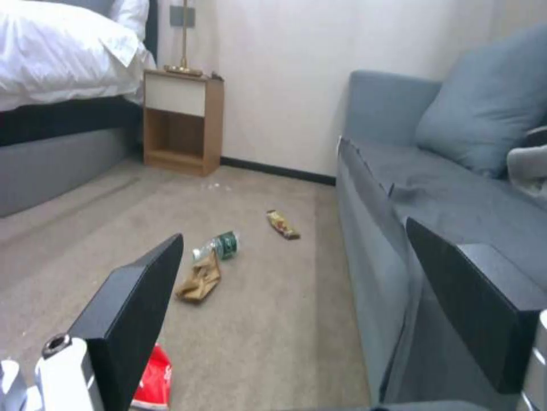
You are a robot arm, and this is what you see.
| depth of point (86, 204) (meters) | 1.18 |
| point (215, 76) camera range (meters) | 1.85 |
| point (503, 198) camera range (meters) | 0.70 |
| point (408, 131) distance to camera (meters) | 1.61 |
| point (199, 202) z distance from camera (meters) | 1.37 |
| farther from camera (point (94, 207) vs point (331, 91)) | point (331, 91) |
